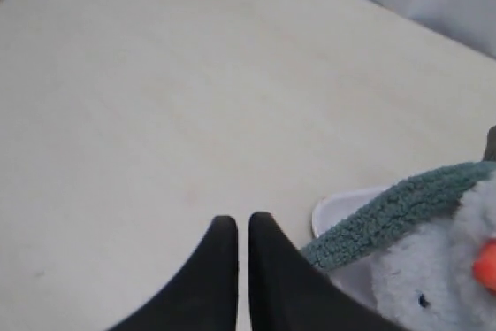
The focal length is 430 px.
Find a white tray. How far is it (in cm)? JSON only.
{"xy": [337, 207], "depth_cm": 41.3}
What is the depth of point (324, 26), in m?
0.576
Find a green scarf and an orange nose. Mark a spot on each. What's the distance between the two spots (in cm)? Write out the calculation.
Green scarf: pixel (394, 212), depth ≈ 30.4 cm
Orange nose: pixel (493, 269), depth ≈ 20.9 cm
Gap across the image ≈ 1.6 cm
Depth gap = 30.4 - 20.9 = 9.5 cm
Total distance = sqrt(gap across the image^2 + depth gap^2) = sqrt(1.6^2 + 9.5^2) = 9.6 cm
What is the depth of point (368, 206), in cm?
32.5
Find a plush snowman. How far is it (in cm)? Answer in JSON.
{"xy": [434, 299], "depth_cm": 26.7}
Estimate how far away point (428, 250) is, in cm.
28.1
